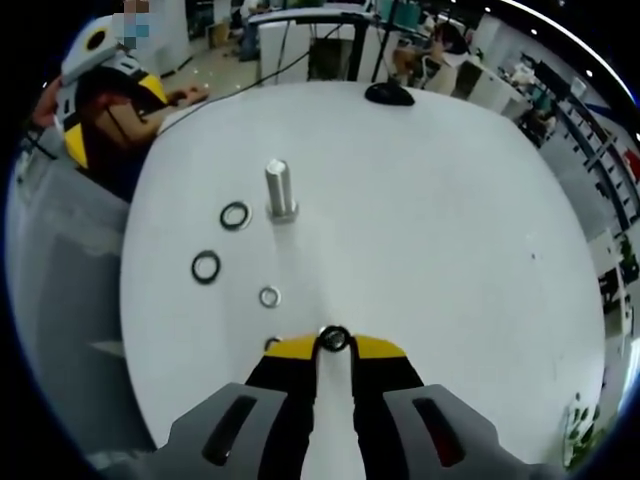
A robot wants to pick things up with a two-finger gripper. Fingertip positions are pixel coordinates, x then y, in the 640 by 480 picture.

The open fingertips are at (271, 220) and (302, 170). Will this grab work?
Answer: Yes

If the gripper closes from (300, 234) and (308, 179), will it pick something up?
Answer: No

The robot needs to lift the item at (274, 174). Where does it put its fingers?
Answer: [[248, 187], [315, 194]]

